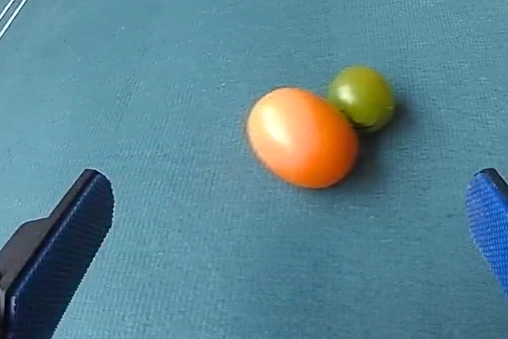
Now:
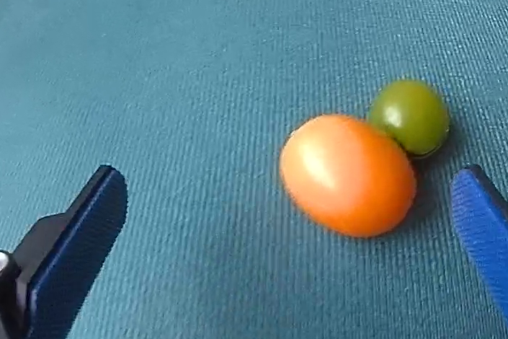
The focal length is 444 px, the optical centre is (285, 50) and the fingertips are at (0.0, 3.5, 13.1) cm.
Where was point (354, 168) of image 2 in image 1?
[302, 127]
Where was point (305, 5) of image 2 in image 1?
[294, 6]
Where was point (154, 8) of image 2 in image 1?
[165, 8]
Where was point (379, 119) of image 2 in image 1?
[334, 96]
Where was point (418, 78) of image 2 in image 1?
[378, 66]
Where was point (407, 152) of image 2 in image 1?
[353, 123]
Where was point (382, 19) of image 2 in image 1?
[359, 18]
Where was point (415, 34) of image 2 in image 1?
[385, 31]
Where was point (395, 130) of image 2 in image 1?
[346, 106]
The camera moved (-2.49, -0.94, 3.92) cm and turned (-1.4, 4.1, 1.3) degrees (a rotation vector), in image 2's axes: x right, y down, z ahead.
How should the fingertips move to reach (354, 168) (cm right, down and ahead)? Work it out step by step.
In image 1: (302, 127)
Lens distortion: small
Without the rotation = (302, 127) rotated by (1.4, -4.1, -1.3) degrees = (272, 116)
Shift in x = 272 − 354 = -82 px
Pixels from centre = 272 − 285 = -13 px
Depth = (focal length × move right − pixels from centre × move ahead) ÷ shift = (444 × (-2.49) − (-13) × 3.92) ÷ (-82) = (-1105.56 − (-50.96)) ÷ (-82) = -1054.6 ÷ (-82) = 12.9 cm
Right of the camera = (x − centre x) × depth ÷ focal length = (354 − 285) × 12.9 ÷ 444 = 2.0 cm
Down from the camera = (y − centre y) × depth ÷ focal length = (168 − 50) × 12.9 ÷ 444 = 3.4 cm
From the fingertips = (right, down, depth) − fingertips = (2.0, 3.4, 12.9) − (0.0, 3.5, 13.1) = (2.0, -0.1, -0.2) cm
Between the fingers? maybe
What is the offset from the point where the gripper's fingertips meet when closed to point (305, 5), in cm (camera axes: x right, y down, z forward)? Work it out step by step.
In image 1: (294, 6)
Lens distortion: small
Without the rotation = (294, 6) rotated by (1.4, -4.1, -1.3) degrees = (261, -5)
Shift in x = 261 − 305 = -44 px
Pixels from centre = 261 − 285 = -24 px
Depth = (focal length × move right − pixels from centre × move ahead) ÷ shift = (444 × (-2.49) − (-24) × 3.92) ÷ (-44) = (-1105.56 − (-94.08)) ÷ (-44) = -1011.48 ÷ (-44) = 23.0 cm
Right of the camera = (x − centre x) × depth ÷ focal length = (305 − 285) × 23.0 ÷ 444 = 1.0 cm
Down from the camera = (y − centre y) × depth ÷ focal length = (5 − 50) × 23.0 ÷ 444 = -2.3 cm
From the fingertips = (right, down, depth) − fingertips = (1.0, -2.3, 23.0) − (0.0, 3.5, 13.1) = (1.0, -5.8, 9.9) cm
Between the fingers? no
